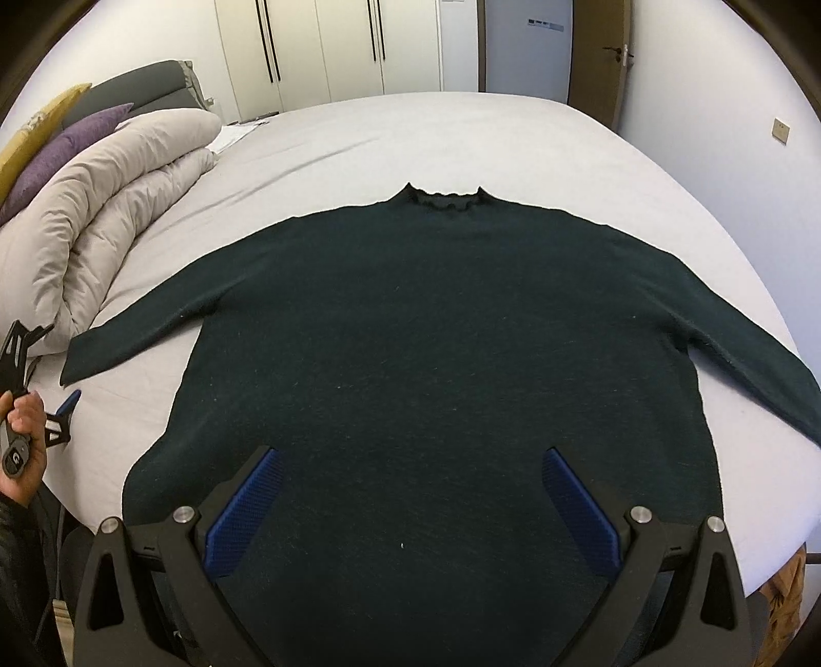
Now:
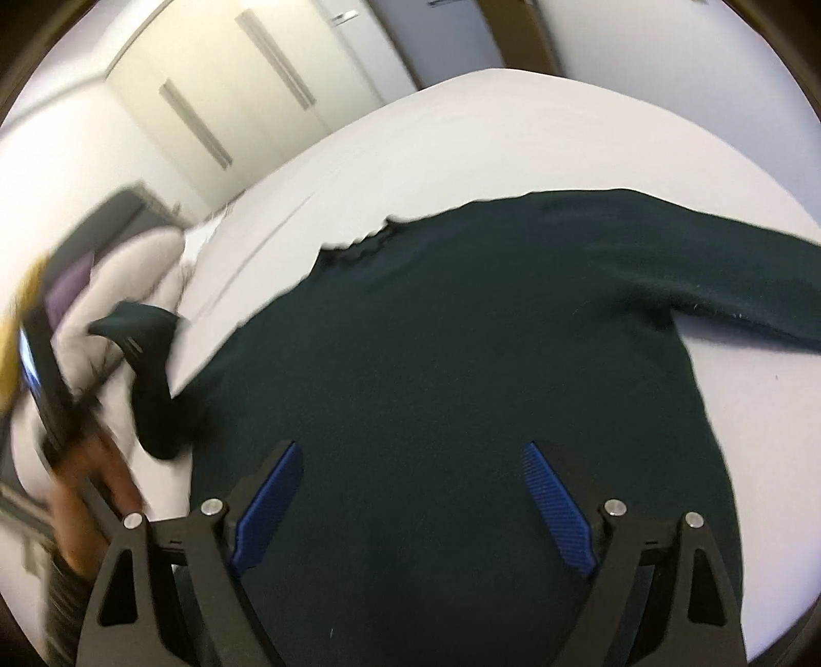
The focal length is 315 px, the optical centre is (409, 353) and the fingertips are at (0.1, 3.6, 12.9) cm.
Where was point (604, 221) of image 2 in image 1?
[656, 269]
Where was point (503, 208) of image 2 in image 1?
[584, 226]
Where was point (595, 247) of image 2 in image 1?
[649, 282]
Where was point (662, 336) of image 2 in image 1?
[682, 356]
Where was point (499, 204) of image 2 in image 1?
[580, 222]
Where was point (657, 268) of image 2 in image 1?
[683, 313]
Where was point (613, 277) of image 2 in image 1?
[656, 306]
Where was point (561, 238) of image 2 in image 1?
[627, 266]
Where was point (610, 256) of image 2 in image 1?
[656, 292]
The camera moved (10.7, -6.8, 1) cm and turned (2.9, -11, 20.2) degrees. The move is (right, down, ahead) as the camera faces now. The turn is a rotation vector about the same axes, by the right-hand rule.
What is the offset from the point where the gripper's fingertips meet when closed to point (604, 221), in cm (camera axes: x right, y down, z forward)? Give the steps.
Match in image 1: (656, 269)
Lens distortion: too large to triangulate
Estimated depth ≈ 19.9 cm
Right of the camera ≈ 15.6 cm
Down from the camera ≈ -10.5 cm
From the fingertips = (right, down, depth) − fingertips = (15.6, -10.5, 19.9) − (0.1, 3.6, 12.9) = (15.5, -14.1, 7.0) cm
Between the fingers? no
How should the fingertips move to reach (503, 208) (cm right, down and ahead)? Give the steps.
Match in image 1: (584, 226)
Lens distortion: too large to triangulate
Estimated depth ≈ 26.4 cm
Right of the camera ≈ 8.9 cm
Down from the camera ≈ -13.7 cm
From the fingertips = (right, down, depth) − fingertips = (8.9, -13.7, 26.4) − (0.1, 3.6, 12.9) = (8.8, -17.3, 13.5) cm
Between the fingers? no
